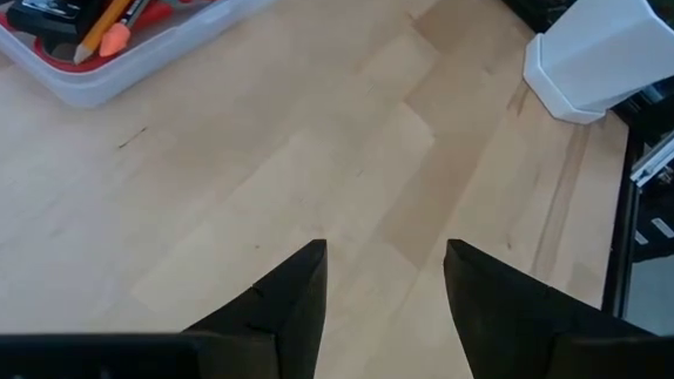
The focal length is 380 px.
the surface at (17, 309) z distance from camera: 19 centimeters
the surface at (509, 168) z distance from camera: 40 centimeters
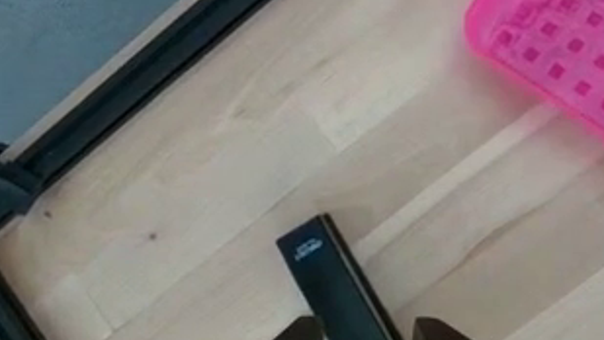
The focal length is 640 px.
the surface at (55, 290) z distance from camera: 40 centimeters
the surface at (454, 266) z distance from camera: 36 centimeters
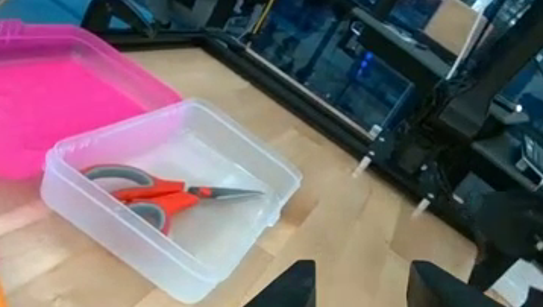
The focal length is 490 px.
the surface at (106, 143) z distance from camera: 38 centimeters
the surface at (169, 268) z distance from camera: 31 centimeters
